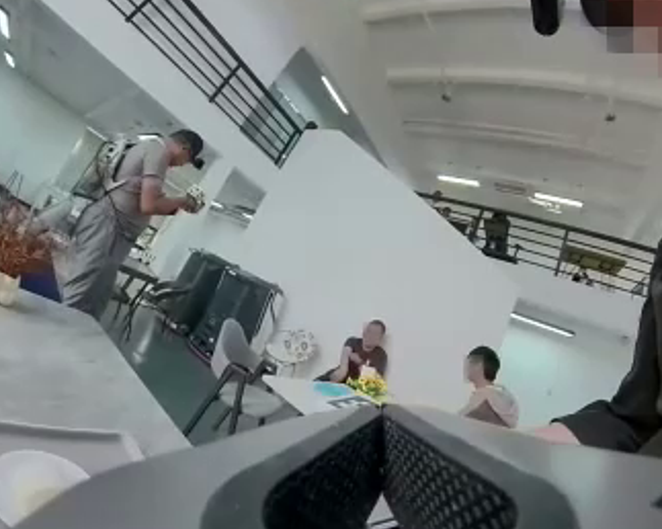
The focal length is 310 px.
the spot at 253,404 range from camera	1.60m
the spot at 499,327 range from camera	2.47m
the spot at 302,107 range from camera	5.15m
